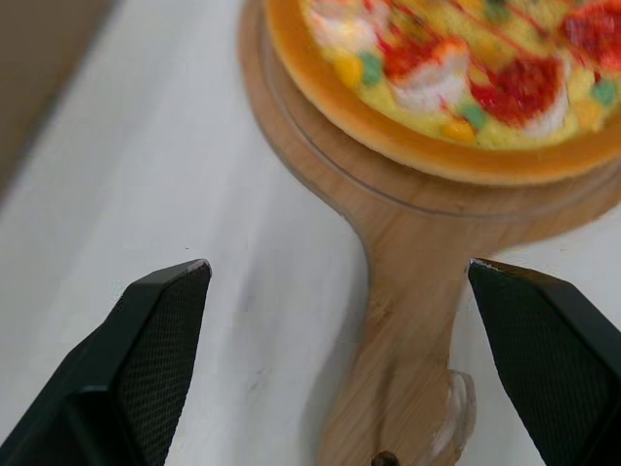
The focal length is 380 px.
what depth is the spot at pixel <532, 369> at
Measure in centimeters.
7.4
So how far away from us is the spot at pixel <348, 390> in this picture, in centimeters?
13.2
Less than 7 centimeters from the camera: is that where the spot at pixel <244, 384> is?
No.
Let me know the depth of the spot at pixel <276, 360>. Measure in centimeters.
14.2
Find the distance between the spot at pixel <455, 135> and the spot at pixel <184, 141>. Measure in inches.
4.4
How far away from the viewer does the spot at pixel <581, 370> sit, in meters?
0.061
